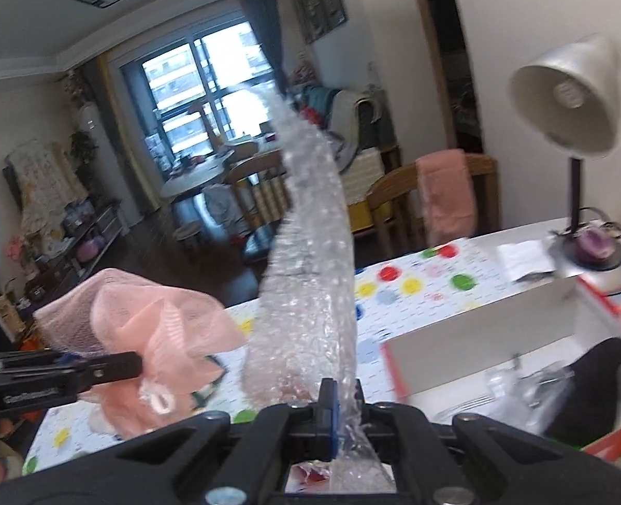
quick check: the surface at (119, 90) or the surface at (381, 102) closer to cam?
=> the surface at (381, 102)
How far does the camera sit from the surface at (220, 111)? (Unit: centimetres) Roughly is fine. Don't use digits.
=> four hundred seventy-six centimetres
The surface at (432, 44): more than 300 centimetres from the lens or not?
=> no
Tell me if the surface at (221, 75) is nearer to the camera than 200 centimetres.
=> no
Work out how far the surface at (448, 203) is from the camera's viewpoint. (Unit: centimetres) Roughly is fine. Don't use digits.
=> one hundred seventeen centimetres
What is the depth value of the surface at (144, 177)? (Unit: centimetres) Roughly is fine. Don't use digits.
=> four hundred seventy-seven centimetres
